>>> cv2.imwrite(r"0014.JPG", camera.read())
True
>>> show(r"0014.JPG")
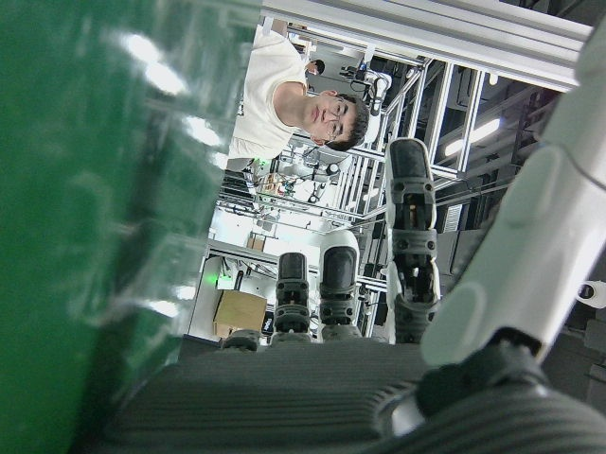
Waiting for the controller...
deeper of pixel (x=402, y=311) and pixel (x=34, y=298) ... Pixel (x=402, y=311).
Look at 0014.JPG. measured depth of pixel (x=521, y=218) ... 6.8 centimeters.
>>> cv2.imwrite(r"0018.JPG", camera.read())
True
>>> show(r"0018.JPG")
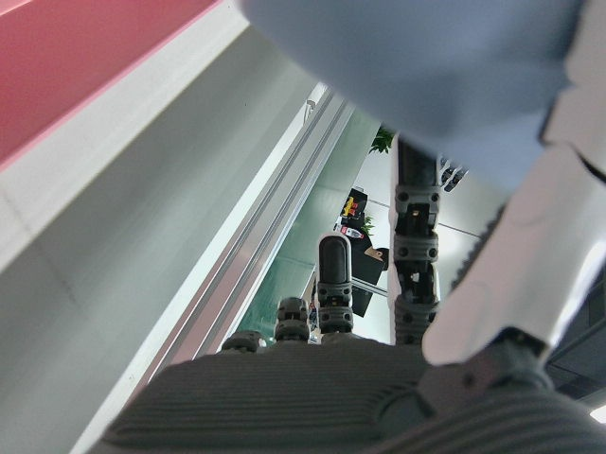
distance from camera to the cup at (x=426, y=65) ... 9.8 centimeters.
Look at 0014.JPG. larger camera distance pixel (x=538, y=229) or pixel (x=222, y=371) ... Pixel (x=222, y=371).
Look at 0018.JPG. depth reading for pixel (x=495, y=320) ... 7.1 centimeters.
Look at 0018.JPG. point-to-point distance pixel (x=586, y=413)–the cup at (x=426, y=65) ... 7.4 centimeters.
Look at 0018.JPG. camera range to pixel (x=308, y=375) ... 8.6 centimeters.
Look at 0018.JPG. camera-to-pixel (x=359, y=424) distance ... 7.3 centimeters.
